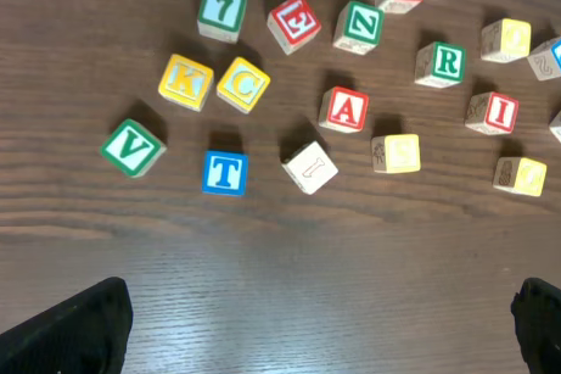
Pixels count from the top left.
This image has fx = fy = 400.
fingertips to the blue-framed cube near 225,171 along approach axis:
18.3 cm
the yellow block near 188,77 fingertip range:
22.6 cm
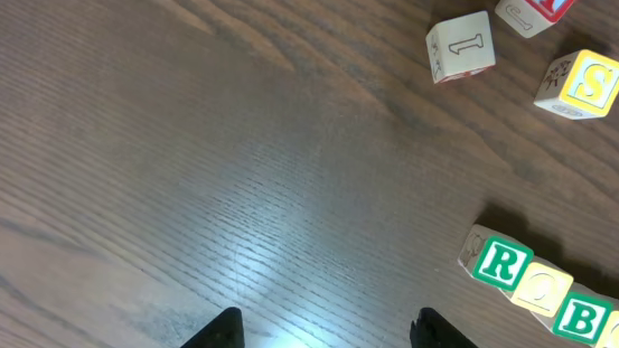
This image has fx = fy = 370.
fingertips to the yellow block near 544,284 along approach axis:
10.8 cm
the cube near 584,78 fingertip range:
21.0 cm
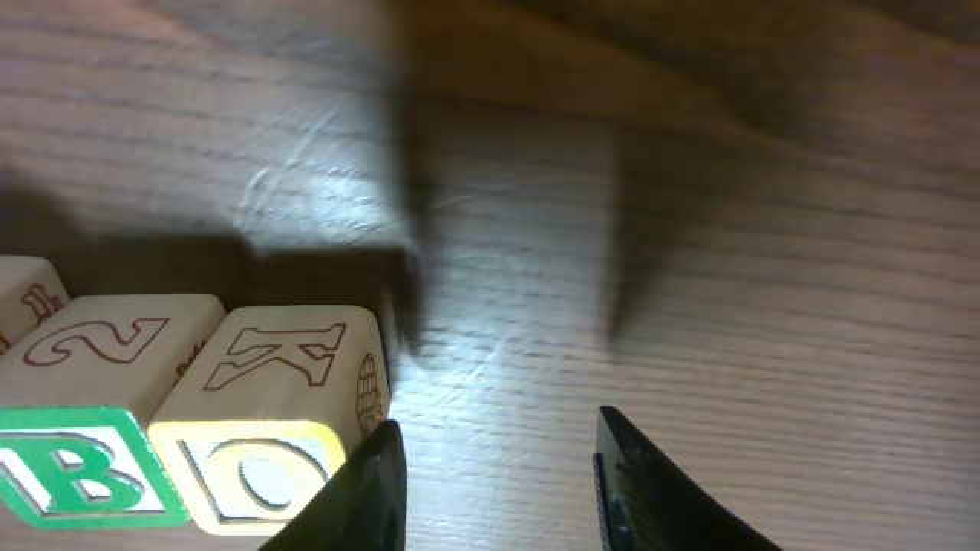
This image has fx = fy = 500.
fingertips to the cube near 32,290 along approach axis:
0.7 cm
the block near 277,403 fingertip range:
4.0 cm
